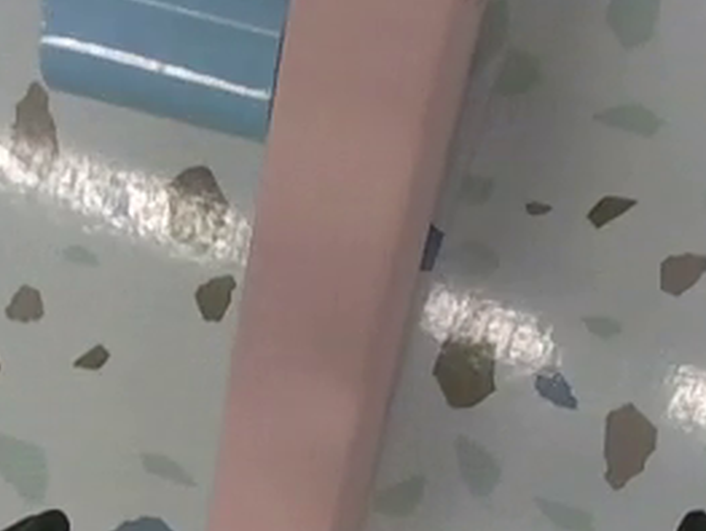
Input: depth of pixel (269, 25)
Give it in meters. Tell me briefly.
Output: The depth of pixel (269, 25) is 0.179m.
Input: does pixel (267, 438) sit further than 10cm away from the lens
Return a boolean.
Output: True
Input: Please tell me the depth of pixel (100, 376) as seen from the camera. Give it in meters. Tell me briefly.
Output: In camera coordinates, pixel (100, 376) has a depth of 0.260m.
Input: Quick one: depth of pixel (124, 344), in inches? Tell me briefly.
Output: The depth of pixel (124, 344) is 10.1in.
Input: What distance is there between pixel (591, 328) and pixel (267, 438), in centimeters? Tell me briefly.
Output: Between pixel (591, 328) and pixel (267, 438), the distance is 7.9cm.
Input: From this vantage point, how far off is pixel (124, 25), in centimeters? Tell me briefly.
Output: The camera sees pixel (124, 25) at a depth of 18.2cm.
